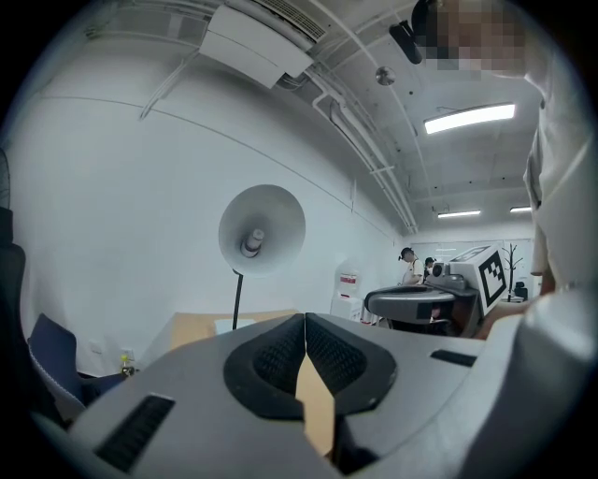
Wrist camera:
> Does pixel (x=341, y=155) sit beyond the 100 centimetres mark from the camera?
Yes.
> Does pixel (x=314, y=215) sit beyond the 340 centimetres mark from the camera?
No.
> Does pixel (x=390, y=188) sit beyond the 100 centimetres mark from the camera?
Yes.
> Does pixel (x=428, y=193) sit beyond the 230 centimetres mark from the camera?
Yes.
